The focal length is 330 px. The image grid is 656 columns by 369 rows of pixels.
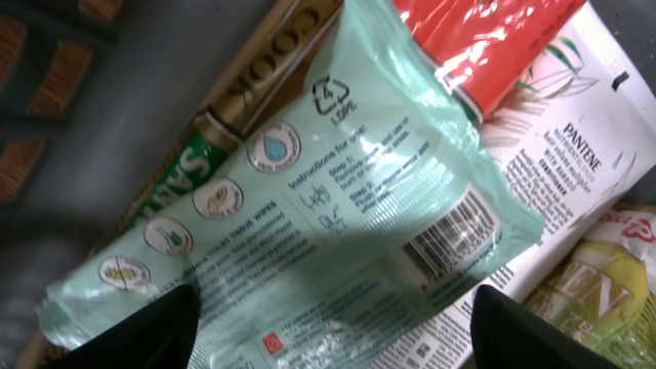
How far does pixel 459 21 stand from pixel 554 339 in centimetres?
8.3

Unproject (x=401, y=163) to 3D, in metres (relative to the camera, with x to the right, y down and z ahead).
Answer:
(0.018, -0.006, 0.085)

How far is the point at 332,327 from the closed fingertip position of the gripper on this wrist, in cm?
0.8

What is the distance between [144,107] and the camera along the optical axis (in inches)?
4.86

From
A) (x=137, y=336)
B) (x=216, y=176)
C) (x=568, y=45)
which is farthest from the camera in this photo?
(x=568, y=45)

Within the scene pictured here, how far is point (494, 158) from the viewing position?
0.112 m

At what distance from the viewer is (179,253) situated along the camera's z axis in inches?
3.61

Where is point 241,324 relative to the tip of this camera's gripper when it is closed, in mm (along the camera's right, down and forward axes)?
(-24, 6, 0)

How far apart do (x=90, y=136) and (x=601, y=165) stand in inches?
7.43

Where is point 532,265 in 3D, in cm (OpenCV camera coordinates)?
(7.5, 3.0, 12.3)

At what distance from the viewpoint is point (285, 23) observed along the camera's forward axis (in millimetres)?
96

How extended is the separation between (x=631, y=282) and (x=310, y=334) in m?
0.104

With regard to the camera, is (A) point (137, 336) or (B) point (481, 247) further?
(B) point (481, 247)

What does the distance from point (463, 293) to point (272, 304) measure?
0.055m

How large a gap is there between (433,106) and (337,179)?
3.2 centimetres

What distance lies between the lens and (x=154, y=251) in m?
0.092

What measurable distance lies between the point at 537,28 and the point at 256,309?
0.384 ft

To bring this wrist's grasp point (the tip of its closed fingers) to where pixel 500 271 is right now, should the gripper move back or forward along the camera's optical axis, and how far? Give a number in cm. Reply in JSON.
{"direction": "forward", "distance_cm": 2.6}

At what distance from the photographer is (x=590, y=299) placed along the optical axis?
0.108 m

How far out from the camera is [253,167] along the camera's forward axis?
8.7 centimetres

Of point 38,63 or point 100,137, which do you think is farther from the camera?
point 100,137

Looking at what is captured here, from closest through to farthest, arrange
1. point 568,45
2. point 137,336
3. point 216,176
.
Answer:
point 137,336 → point 216,176 → point 568,45

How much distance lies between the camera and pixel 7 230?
123mm

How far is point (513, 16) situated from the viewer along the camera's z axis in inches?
3.79

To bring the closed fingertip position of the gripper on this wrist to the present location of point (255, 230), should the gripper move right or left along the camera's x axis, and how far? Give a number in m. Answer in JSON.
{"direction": "left", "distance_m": 0.019}

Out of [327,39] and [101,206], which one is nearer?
[327,39]

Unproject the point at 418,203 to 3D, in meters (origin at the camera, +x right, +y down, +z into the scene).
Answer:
(0.023, 0.005, 0.087)
